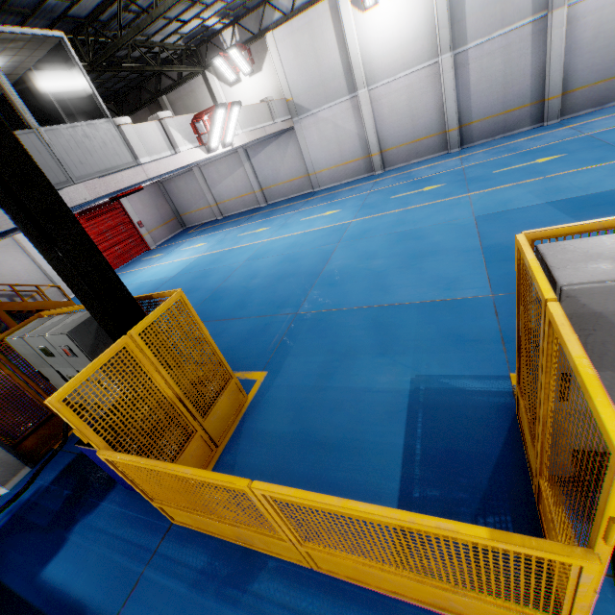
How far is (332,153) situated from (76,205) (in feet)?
47.0

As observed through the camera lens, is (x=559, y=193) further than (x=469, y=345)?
Yes

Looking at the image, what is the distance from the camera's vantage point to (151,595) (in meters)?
3.30

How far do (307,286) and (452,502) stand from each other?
5972 mm

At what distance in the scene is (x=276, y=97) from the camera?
17.3m

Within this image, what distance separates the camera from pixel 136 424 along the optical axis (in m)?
3.83

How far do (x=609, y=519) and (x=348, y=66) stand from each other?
62.6 ft

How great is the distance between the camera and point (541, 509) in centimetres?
276

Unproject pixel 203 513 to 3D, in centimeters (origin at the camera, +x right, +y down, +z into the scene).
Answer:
(-111, 220, 328)

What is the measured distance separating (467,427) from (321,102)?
17998 millimetres

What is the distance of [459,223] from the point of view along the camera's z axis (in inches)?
332

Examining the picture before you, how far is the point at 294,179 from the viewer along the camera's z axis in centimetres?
1970

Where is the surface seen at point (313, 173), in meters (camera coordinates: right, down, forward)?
(0.38, -8.22, 18.86)

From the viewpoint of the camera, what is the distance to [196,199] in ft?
75.6

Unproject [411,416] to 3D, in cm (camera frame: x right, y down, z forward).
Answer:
(137, 143, 403)

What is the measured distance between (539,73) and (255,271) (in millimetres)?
15006

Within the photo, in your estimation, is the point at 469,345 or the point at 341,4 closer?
the point at 469,345

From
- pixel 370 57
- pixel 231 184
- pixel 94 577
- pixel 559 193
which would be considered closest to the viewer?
pixel 94 577

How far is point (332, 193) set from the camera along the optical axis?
17141 millimetres

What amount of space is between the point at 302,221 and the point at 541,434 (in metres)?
13.1

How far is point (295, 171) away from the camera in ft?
63.6

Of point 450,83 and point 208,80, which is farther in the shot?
point 208,80

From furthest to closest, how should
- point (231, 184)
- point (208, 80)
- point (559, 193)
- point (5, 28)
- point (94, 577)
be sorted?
1. point (231, 184)
2. point (208, 80)
3. point (559, 193)
4. point (5, 28)
5. point (94, 577)
